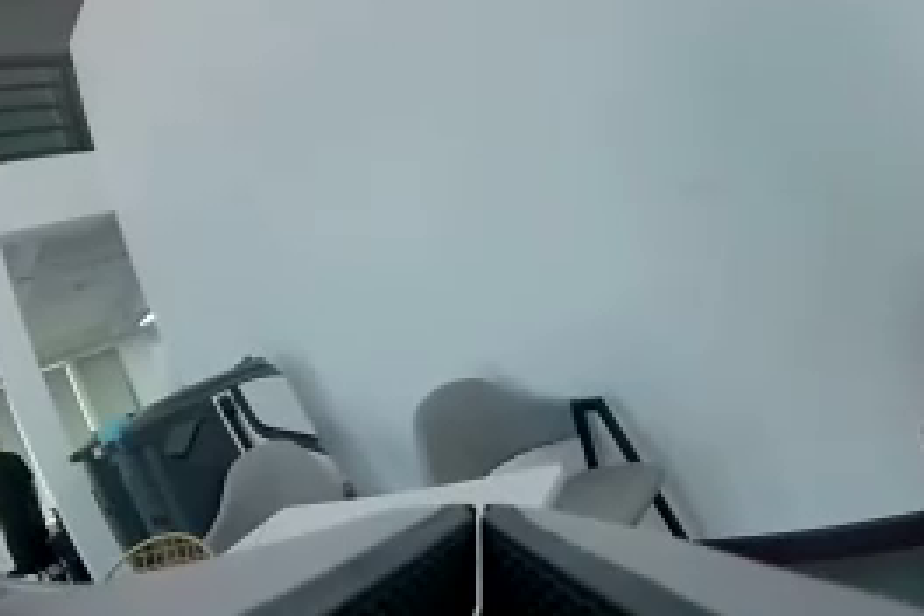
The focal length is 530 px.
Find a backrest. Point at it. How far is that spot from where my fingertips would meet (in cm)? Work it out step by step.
Where the fingertips would meet: pixel (451, 501), depth ≈ 10.7 cm
Backrest: pixel (470, 425), depth ≈ 137.6 cm
Ahead = object depth - fingertip depth = 137.6 - 10.7 = 126.9 cm
Right of the fingertips ≈ -2.8 cm
Down from the fingertips ≈ 40.9 cm
Straight-line distance = sqrt(ahead^2 + right^2 + down^2) = sqrt(126.9^2 + (-2.8)^2 + 40.9^2) = 133.4 cm
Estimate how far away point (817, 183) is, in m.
1.002
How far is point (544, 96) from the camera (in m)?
1.300
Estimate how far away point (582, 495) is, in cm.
123.4
